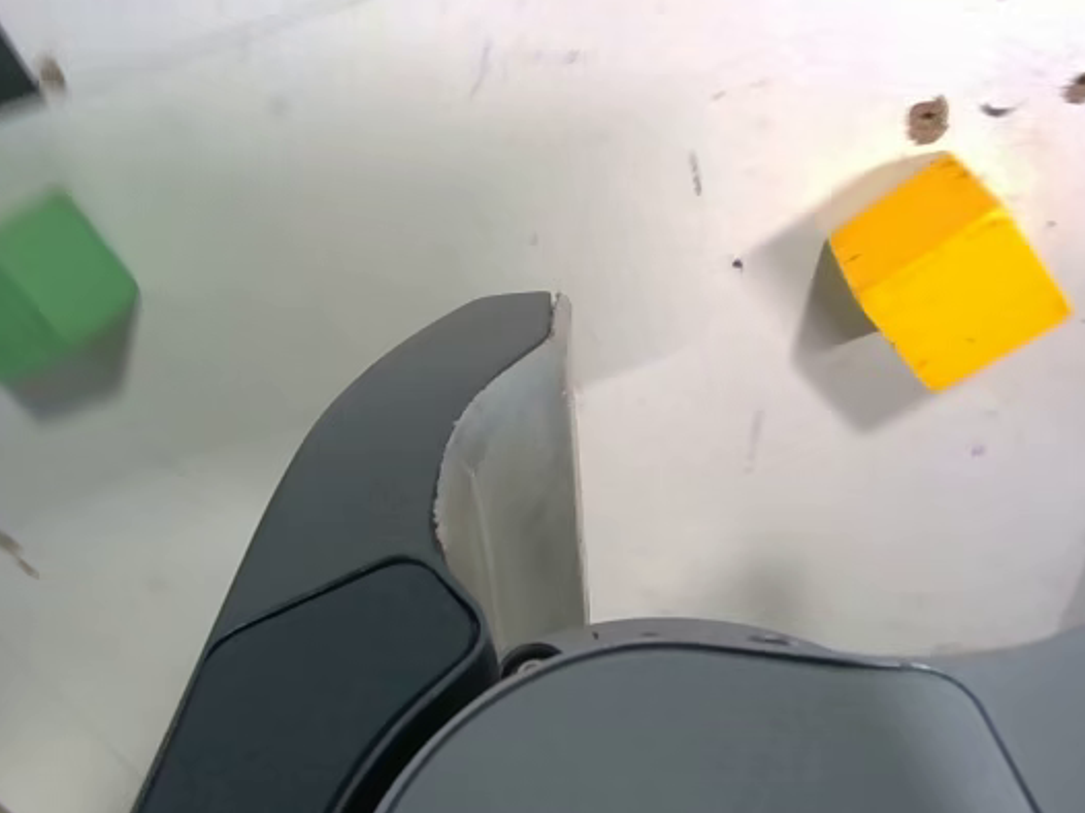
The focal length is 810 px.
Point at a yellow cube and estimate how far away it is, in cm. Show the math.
Position in the image: (941, 269)
Edges: (889, 194), (1000, 355)
Span in the image = sqrt((1000 - 889)^2 + (355 - 194)^2) = 196 px
Actual span: about 5.3 cm
Distance from the camera = focal length * actual span / span in the image = 810 * 5.3 / 196 = 21.9 cm
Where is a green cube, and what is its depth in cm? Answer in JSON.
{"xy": [15, 300], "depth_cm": 23.1}
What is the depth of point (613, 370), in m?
0.273
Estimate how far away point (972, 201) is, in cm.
20.1
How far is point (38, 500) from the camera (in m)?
0.337
